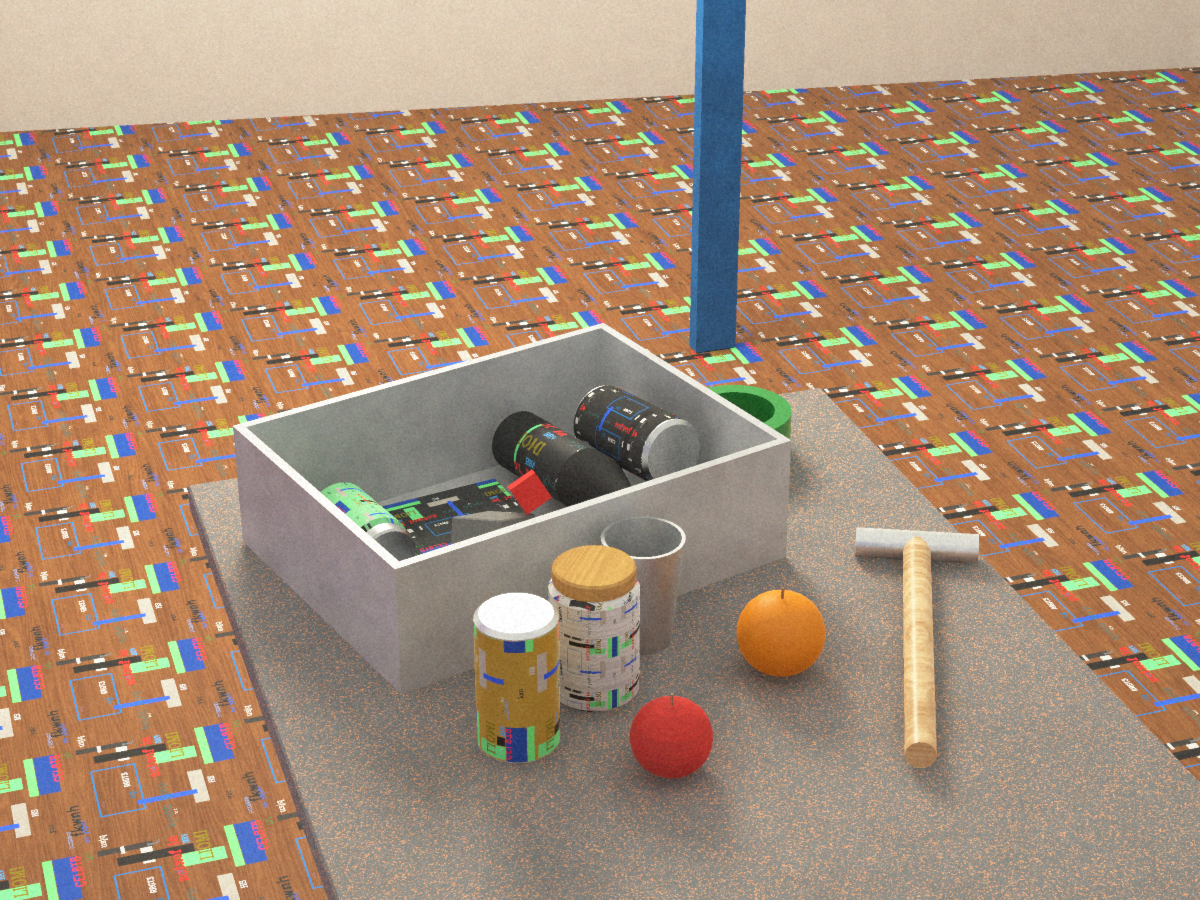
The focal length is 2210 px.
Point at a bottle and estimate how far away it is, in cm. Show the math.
Position in the image: (556, 459)
Endpoints: (546, 487), (575, 437)
Size in pixels = √((575 - 546)² + (487 - 437)²) = 58 px
Physical size ≈ 5.4 cm
Depth = focal length · physical size / size in pixels = 2210 · 5.4 / 58 = 205.8 cm
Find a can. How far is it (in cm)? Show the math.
Position in the image: (517, 678)
Endpoints: (515, 593), (518, 763)
Size in pixels = √((518 - 515)² + (763 - 593)²) = 170 px
Physical size ≈ 13.3 cm
Depth = focal length · physical size / size in pixels = 2210 · 13.3 / 170 = 172.9 cm
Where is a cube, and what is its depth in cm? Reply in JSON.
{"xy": [529, 492], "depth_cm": 197.3}
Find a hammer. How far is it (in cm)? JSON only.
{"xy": [918, 621], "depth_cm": 187.3}
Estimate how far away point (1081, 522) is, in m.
3.47
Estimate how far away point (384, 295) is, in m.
4.24
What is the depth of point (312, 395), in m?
3.86
